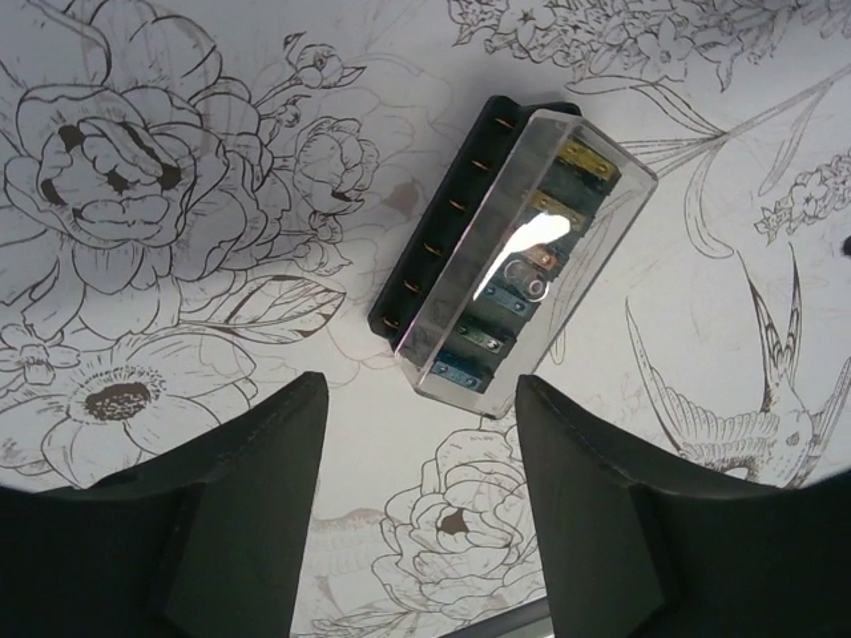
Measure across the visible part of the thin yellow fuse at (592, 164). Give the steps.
Actual size: about 1.8 cm
Endpoints: (564, 146), (611, 177)
Size in the image = sqrt((611 - 564)^2 + (177 - 146)^2) = 56 px
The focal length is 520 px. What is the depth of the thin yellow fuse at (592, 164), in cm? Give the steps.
Distance = focal length * actual size / size in the image = 520 * 1.8 / 56 = 16.7 cm
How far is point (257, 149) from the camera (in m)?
0.170
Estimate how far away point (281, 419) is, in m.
0.105
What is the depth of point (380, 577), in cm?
25.1
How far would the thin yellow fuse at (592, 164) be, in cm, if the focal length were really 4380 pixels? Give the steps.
Distance = focal length * actual size / size in the image = 4380 * 1.8 / 56 = 140.8 cm
